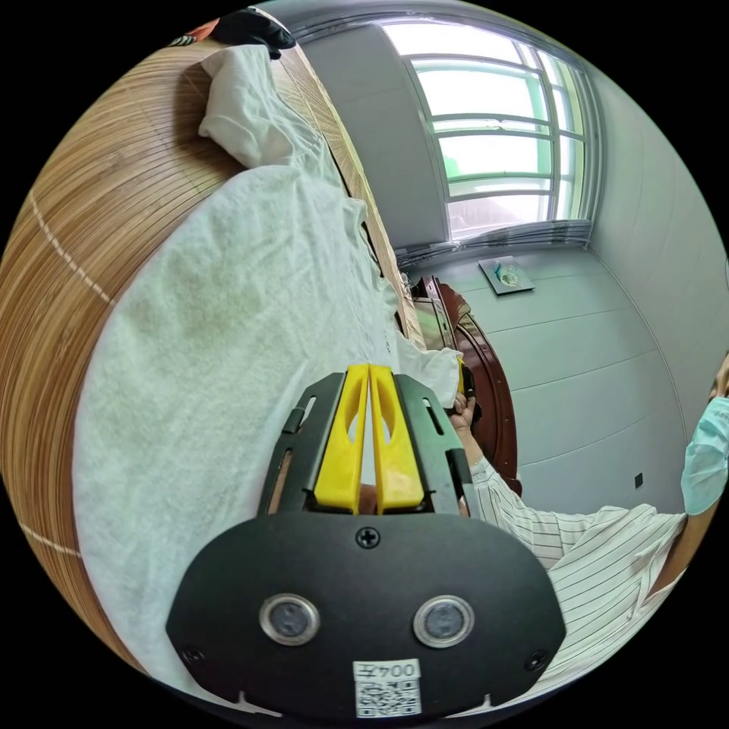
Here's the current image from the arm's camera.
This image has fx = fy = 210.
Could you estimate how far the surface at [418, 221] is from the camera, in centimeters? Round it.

267 centimeters

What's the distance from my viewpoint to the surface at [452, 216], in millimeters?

2706 millimeters

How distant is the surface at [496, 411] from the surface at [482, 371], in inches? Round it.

19 inches

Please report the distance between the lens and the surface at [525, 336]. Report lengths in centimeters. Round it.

225 centimeters

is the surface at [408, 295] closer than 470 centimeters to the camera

Yep

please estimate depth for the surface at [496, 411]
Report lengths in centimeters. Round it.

195 centimeters

